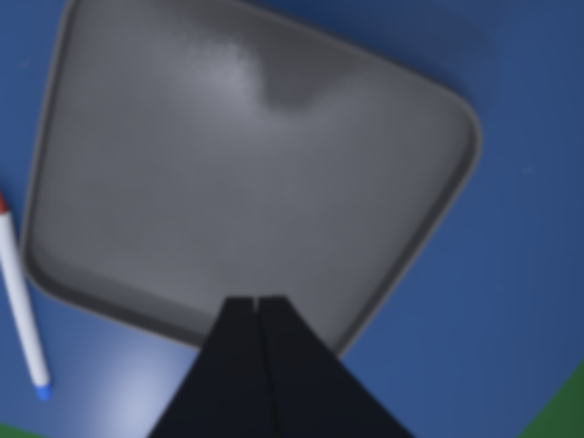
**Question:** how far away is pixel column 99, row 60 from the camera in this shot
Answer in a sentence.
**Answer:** From the lens, pixel column 99, row 60 is about 16.7 cm away.

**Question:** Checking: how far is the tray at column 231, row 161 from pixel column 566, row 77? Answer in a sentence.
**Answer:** The straight-line distance between the tray at column 231, row 161 and pixel column 566, row 77 is 13.1 cm.

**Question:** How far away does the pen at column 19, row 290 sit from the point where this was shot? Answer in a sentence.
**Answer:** Seen from the camera, the pen at column 19, row 290 lies at a depth of 22.1 cm.

